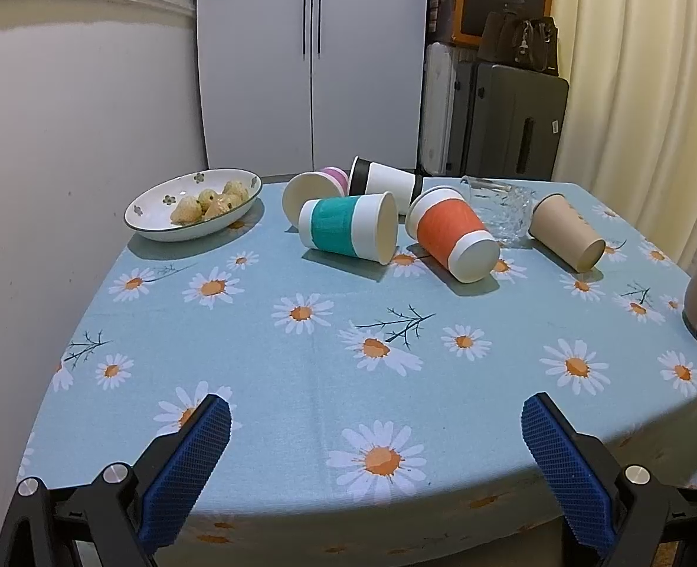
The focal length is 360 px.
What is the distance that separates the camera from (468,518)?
0.22 metres

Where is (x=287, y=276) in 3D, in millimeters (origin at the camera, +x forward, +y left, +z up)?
(371, 62, 7)

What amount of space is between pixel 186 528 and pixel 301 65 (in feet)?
5.31

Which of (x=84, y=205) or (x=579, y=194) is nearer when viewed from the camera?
(x=579, y=194)

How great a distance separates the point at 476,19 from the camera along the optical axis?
3.502 ft

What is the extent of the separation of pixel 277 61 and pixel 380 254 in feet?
4.57

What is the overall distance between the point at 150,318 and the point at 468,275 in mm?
315

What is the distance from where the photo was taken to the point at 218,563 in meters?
0.21

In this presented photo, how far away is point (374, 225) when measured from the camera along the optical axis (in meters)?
0.34

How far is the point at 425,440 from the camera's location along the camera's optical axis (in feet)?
0.72

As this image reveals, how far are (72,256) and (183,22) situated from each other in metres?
1.13

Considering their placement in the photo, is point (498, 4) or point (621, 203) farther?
point (498, 4)

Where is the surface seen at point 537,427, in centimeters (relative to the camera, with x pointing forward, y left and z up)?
(9.5, -5.7, -4.4)

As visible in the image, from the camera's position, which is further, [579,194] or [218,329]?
[579,194]

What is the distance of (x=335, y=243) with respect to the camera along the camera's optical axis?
14.60 inches

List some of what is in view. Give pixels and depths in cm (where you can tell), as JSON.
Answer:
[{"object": "white cabinet", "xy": [312, 38], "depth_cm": 129.9}, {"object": "clear glass", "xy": [497, 209]}, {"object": "orange cup", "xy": [452, 240], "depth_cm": 33.6}, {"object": "black-and-white cup", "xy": [382, 185]}, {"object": "teal cup", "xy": [347, 227], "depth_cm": 35.5}, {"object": "pink cup", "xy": [314, 189], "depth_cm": 41.2}]

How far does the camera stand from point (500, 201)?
0.41m

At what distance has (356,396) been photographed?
0.25 meters
